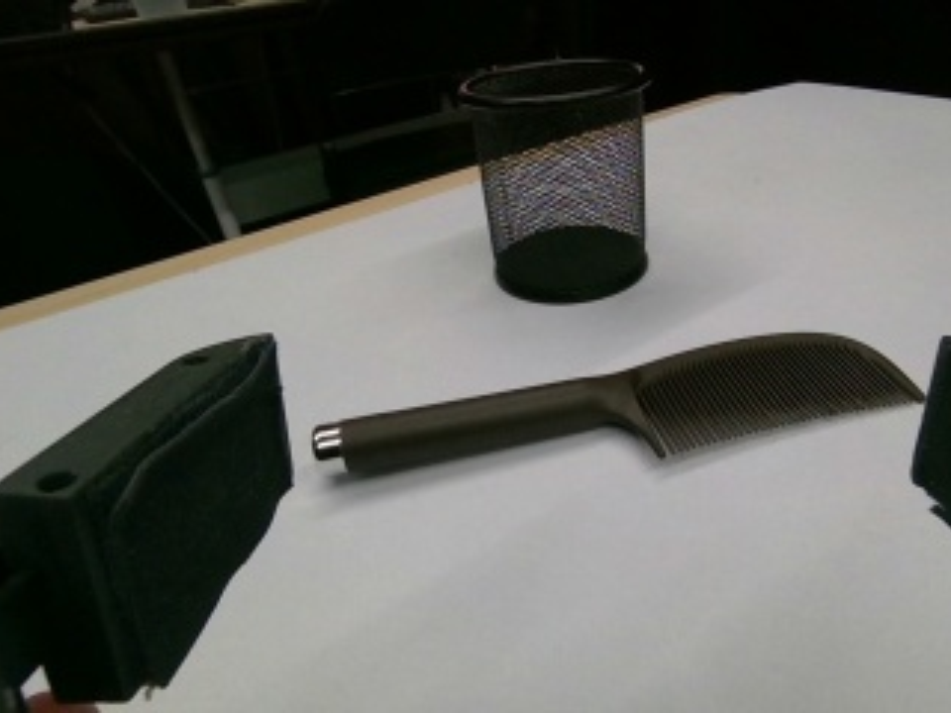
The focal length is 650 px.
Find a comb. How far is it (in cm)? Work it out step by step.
Pixel: (732, 390)
Edge pixels: (347, 470), (886, 360)
Span in pixels = √((886 - 347)² + (470 - 360)²) = 550 px
True span ≈ 20.8 cm
Distance = focal length · true span / span in pixels = 650 · 20.8 / 550 = 24.6 cm
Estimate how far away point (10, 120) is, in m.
1.328
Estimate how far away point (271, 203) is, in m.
1.632
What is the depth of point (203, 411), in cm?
7.5
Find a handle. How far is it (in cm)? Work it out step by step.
Pixel: (432, 435)
Edge pixels: (317, 454), (610, 403)
Span in pixels = √((610 - 317)² + (454 - 403)²) = 297 px
True span ≈ 10.4 cm
Distance = focal length · true span / span in pixels = 650 · 10.4 / 297 = 22.8 cm
